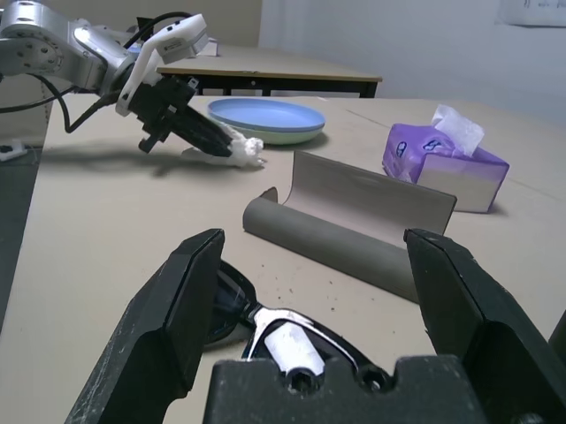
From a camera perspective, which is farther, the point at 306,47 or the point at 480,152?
the point at 306,47

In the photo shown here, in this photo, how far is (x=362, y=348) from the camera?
0.198 m

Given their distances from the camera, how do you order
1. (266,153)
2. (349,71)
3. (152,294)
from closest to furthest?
(152,294), (266,153), (349,71)

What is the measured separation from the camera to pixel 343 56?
7.758 feet

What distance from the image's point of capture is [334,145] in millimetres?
547

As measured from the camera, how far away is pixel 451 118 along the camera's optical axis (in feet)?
1.328

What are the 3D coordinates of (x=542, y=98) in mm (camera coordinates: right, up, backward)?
(1010, 427, -1343)

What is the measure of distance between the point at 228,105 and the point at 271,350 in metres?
0.498

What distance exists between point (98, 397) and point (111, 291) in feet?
0.532

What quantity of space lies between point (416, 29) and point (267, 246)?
1.964 meters

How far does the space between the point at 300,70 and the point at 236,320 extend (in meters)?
1.390

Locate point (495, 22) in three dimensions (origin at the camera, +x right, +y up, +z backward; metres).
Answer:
(0.910, 0.789, -1.474)

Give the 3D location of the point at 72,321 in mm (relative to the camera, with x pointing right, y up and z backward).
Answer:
(-111, -60, -186)

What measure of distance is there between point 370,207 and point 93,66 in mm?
310

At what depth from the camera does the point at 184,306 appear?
8.9 centimetres

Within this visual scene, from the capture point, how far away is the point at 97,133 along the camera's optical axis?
1.482ft

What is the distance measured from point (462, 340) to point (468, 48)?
1.869 metres

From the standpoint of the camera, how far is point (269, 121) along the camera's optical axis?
1.933 ft

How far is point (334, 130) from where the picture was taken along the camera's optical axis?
627mm

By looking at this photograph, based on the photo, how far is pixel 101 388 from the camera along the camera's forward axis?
2.57 inches

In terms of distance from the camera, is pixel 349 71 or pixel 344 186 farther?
pixel 349 71

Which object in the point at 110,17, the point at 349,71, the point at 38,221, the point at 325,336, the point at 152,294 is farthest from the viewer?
the point at 110,17

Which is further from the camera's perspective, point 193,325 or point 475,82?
point 475,82
